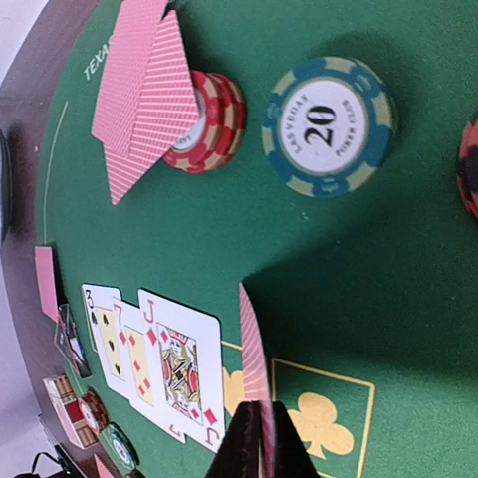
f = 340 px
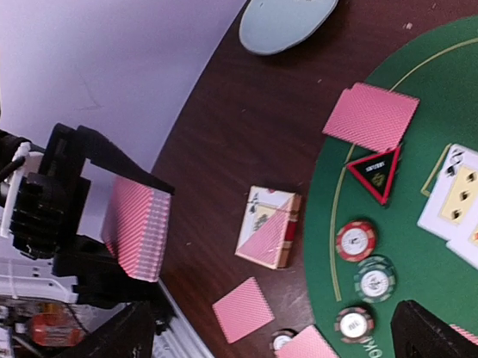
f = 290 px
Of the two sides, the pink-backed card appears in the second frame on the right.
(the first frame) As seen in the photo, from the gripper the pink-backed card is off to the left.
